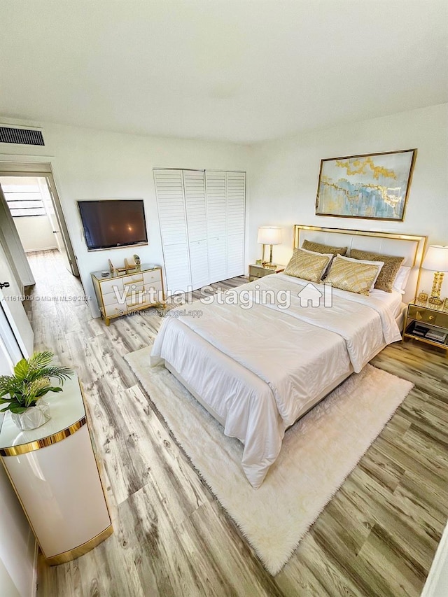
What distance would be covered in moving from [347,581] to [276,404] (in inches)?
32.8

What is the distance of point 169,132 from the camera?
3.42 m

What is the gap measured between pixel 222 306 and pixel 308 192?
2403 millimetres

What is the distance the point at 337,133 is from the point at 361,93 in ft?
4.07

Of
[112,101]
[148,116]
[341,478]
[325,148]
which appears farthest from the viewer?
[325,148]

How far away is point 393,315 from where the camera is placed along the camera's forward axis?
2770mm

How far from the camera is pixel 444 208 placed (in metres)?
2.67

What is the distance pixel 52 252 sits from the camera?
25.9 ft

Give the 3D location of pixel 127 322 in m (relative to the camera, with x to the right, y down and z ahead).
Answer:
(-1.42, 0.35, 3.72)

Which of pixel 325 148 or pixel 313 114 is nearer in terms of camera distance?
pixel 313 114

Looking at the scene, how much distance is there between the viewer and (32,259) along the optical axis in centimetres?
716

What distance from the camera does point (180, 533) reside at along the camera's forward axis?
1.41 m

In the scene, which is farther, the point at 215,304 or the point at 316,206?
the point at 316,206

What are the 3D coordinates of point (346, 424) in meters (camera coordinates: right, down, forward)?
(0.98, 1.00, 2.01)

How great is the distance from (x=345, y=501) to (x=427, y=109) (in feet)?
11.7

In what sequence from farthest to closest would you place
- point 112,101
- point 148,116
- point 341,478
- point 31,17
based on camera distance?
point 148,116
point 112,101
point 341,478
point 31,17

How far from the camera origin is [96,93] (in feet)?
6.71

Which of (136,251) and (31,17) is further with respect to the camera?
(136,251)

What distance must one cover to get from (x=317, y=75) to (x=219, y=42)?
816 millimetres

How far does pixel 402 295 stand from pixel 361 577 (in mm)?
2718

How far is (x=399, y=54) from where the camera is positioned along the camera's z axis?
1.56m

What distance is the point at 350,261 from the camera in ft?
10.2

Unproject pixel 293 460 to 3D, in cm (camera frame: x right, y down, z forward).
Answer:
(48, 113, 176)
